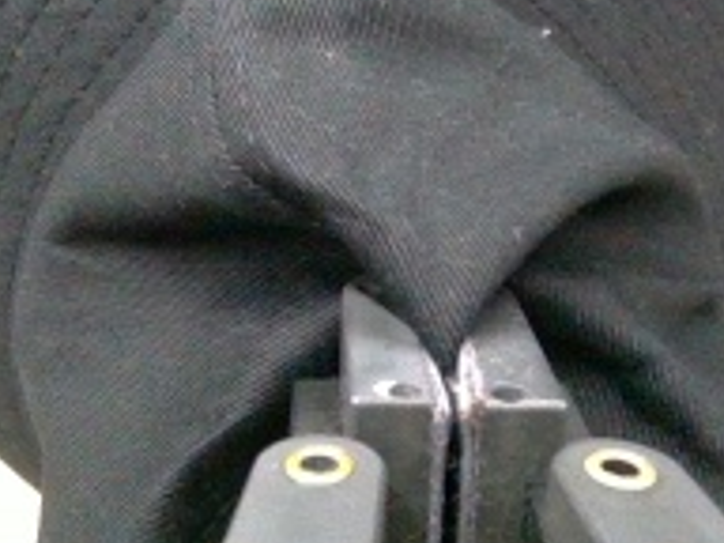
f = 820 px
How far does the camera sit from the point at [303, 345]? Around 9.1 cm
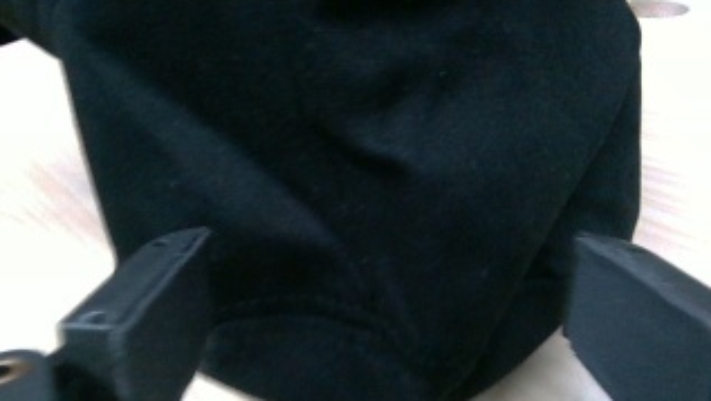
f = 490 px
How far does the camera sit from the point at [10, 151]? Around 33.6 cm
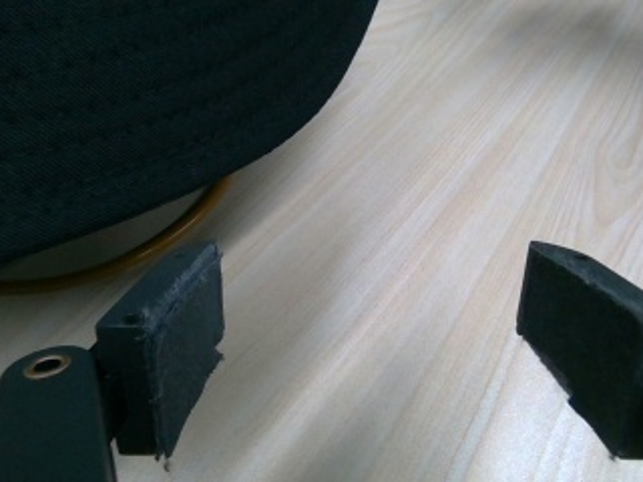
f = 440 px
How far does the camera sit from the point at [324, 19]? Around 14.1 cm
